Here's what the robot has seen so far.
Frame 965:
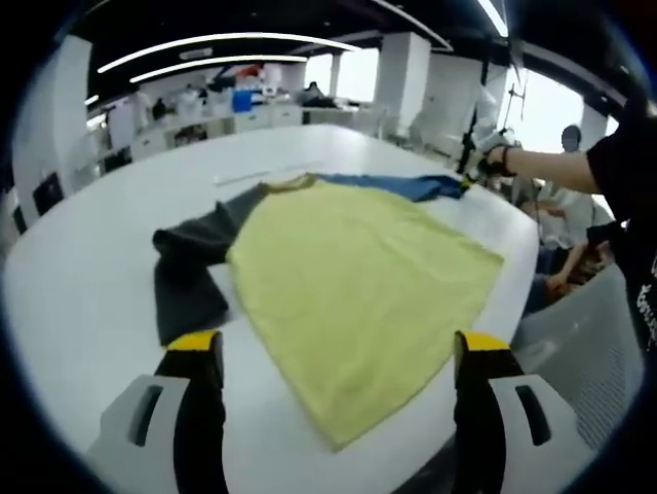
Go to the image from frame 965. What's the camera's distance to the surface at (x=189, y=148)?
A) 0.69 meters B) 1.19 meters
A) 0.69 meters

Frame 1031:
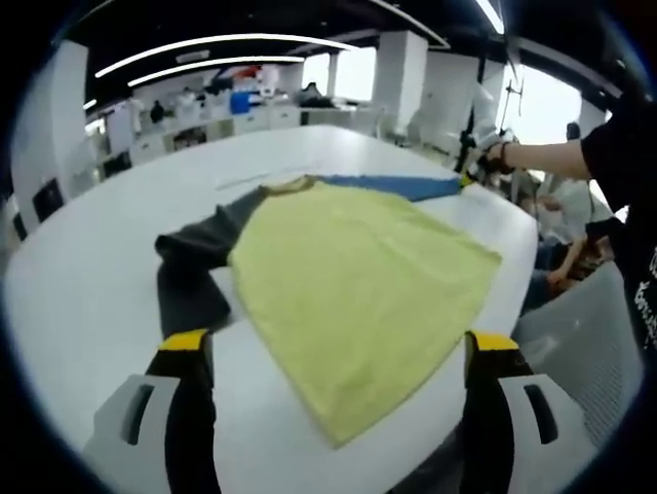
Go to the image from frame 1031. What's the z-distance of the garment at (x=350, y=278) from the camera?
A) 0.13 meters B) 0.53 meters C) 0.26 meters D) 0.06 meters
C) 0.26 meters

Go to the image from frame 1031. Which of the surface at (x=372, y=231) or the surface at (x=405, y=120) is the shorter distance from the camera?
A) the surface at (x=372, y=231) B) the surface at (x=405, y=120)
A) the surface at (x=372, y=231)

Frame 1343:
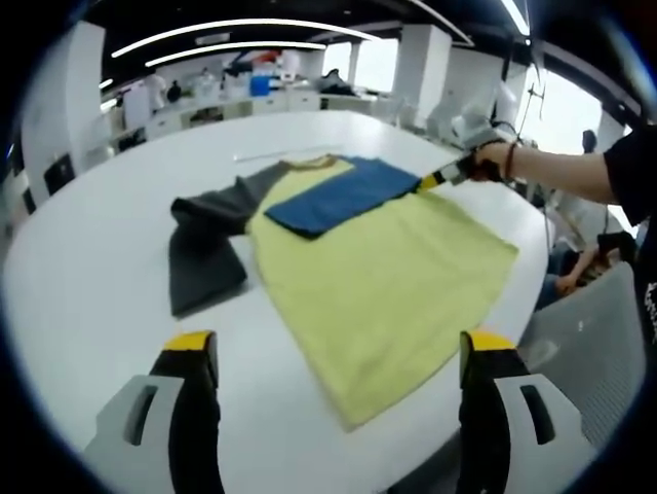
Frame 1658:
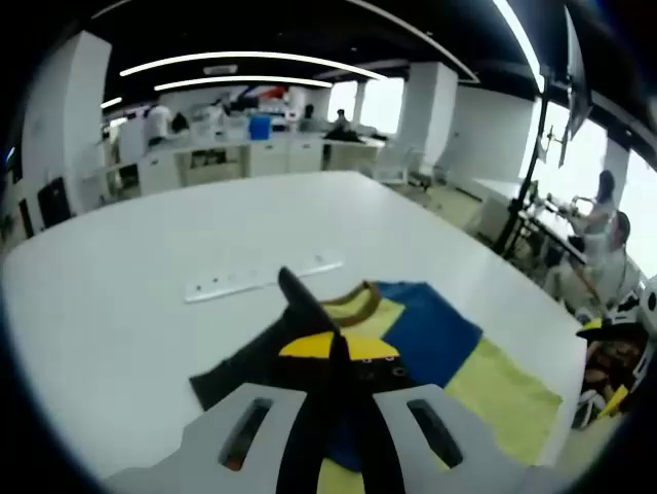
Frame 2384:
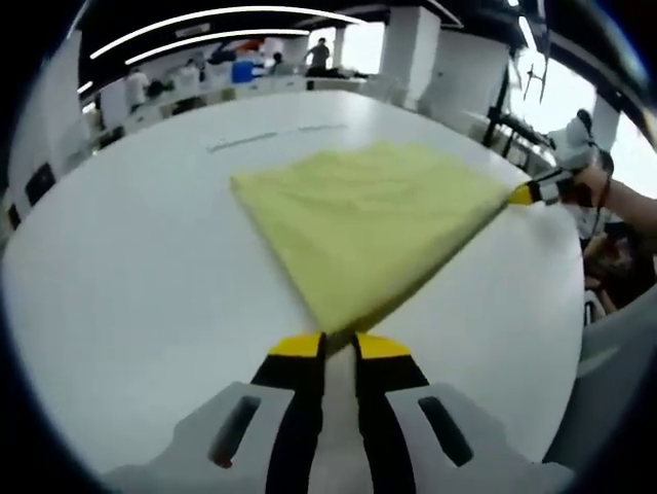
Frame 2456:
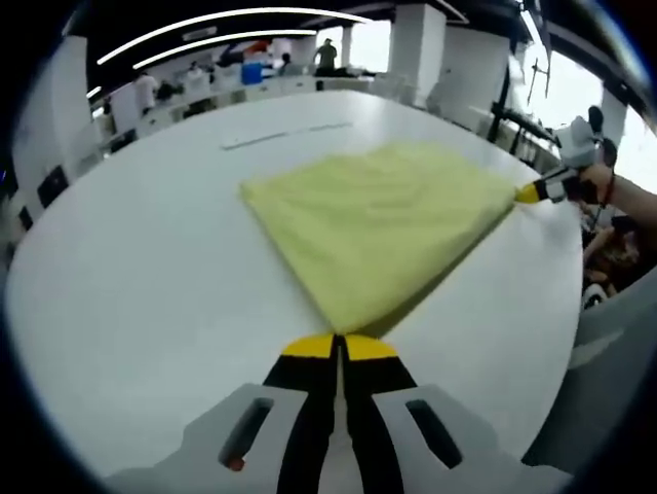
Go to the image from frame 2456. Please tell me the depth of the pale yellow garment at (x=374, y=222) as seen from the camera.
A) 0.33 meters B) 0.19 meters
B) 0.19 meters

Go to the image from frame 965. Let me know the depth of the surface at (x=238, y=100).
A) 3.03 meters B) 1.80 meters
B) 1.80 meters

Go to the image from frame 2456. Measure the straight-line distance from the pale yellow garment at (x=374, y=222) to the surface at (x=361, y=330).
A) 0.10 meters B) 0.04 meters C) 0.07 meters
A) 0.10 meters

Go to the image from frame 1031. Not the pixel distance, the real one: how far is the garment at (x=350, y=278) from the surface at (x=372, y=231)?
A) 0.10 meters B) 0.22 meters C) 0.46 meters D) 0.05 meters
A) 0.10 meters

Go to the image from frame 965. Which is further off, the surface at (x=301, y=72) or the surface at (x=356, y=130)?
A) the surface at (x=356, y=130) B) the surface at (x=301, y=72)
B) the surface at (x=301, y=72)

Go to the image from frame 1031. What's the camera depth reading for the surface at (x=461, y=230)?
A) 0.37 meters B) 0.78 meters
A) 0.37 meters

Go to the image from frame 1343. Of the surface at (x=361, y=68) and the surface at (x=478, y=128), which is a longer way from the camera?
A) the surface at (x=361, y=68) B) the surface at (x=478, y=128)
A) the surface at (x=361, y=68)

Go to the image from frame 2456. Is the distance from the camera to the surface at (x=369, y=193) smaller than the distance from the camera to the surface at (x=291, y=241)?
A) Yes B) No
B) No

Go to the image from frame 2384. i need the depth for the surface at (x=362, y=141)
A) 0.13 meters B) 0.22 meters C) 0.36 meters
C) 0.36 meters

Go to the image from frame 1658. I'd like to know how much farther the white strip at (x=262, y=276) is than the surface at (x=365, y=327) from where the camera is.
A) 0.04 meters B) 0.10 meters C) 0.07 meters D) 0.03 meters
C) 0.07 meters

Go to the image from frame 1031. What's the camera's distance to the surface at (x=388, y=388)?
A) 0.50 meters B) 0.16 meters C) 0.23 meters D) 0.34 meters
B) 0.16 meters

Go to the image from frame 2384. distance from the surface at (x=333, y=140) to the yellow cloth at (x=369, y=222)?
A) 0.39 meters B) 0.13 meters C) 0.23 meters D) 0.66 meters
C) 0.23 meters

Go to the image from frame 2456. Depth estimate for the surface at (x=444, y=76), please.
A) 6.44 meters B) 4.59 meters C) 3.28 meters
C) 3.28 meters

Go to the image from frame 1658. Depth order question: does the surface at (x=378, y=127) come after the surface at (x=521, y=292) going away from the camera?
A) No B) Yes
B) Yes

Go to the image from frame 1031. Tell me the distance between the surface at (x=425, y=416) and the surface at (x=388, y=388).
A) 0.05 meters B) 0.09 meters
A) 0.05 meters

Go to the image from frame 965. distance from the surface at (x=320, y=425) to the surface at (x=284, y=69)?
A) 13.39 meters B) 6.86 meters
B) 6.86 meters

